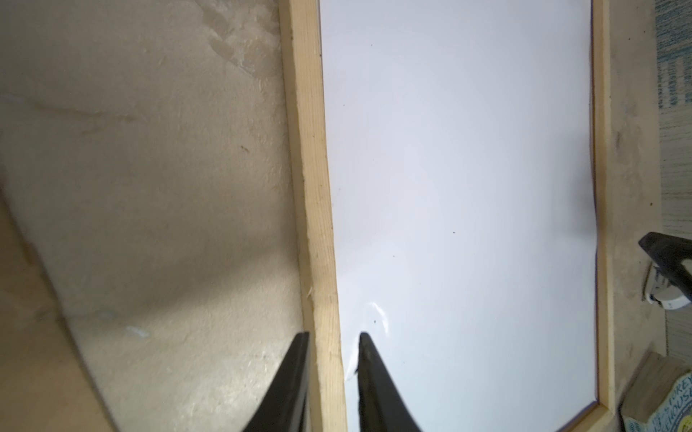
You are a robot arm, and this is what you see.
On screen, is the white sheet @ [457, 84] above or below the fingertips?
above

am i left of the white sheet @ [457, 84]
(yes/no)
yes

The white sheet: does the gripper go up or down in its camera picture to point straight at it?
up

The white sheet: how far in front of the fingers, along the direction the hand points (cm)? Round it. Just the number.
14

